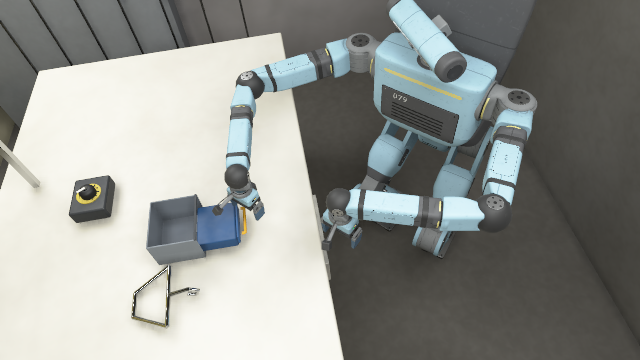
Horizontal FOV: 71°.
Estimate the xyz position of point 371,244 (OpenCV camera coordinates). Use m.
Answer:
(0.281, 0.352, 2.455)

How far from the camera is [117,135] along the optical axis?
6.203 feet

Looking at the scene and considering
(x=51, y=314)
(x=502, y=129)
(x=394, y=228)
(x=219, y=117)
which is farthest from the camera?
(x=394, y=228)

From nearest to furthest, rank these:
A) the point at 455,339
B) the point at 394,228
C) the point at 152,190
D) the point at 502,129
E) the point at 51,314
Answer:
the point at 502,129 < the point at 51,314 < the point at 152,190 < the point at 455,339 < the point at 394,228

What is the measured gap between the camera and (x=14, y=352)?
1.37 meters

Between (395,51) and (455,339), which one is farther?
(455,339)

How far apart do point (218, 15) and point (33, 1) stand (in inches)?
39.77

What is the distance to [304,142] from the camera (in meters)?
2.93

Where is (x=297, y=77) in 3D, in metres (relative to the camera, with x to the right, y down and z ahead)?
(-0.080, -0.364, 1.597)

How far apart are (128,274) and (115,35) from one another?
1764mm

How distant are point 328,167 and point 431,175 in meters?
0.63

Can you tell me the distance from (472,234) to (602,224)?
606mm

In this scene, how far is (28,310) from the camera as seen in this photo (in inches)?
56.97

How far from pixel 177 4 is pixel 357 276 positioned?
1.97 metres

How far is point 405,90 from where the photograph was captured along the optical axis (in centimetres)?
152.2

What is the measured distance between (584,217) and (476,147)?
0.90 m

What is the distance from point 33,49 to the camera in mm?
2663

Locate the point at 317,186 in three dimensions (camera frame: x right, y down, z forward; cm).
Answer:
(-1.5, 3.9, 271.2)

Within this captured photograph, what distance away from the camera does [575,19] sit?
6.891ft

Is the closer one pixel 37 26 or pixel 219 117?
pixel 219 117

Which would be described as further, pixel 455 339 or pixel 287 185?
pixel 455 339

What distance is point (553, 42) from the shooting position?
2297mm

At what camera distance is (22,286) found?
4.920ft
